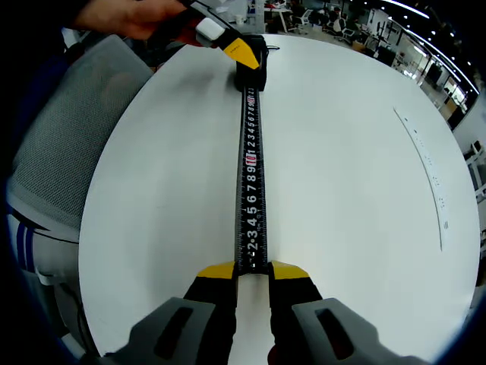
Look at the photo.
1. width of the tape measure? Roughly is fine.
I'd say 2 centimeters.
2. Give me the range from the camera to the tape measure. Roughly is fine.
Somewhere near 11 centimeters.
